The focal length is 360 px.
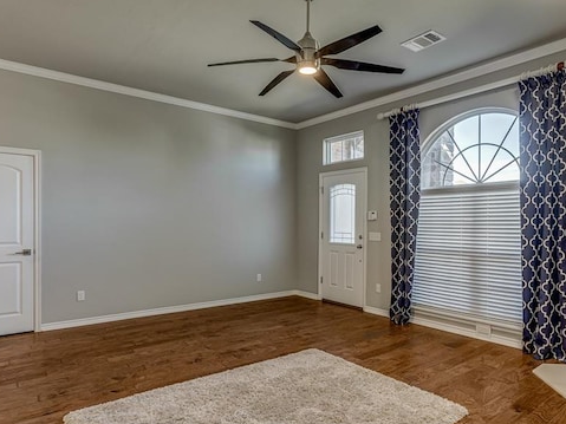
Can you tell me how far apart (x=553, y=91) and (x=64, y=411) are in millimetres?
5062

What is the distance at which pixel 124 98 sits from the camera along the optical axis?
5278 millimetres

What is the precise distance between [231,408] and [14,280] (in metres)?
3.43

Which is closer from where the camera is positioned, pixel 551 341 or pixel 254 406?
pixel 254 406

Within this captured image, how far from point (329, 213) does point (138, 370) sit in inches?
154

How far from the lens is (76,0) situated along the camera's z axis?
3252mm

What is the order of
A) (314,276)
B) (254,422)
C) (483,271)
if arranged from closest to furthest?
(254,422) → (483,271) → (314,276)

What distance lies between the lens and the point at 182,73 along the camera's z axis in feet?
15.5

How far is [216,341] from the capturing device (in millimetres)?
4144

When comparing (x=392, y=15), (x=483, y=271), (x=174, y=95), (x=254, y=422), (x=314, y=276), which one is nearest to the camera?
(x=254, y=422)

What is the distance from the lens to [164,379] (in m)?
3.15

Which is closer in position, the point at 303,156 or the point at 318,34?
the point at 318,34

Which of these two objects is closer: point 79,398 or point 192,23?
point 79,398

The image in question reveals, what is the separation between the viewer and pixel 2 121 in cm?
452

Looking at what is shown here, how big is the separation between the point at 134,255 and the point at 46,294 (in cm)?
110

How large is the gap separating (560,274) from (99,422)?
13.5 feet

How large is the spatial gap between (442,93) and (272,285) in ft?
13.6

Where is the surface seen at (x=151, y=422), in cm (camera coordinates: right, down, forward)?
(-87, 142, 244)

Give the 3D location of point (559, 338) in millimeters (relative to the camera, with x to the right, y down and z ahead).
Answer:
(2712, 1240, 3337)

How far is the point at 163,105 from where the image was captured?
5.59m

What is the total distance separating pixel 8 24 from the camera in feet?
12.1

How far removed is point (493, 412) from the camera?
2.46 m

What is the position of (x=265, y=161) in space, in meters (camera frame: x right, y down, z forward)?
(-0.30, -0.90, 6.62)
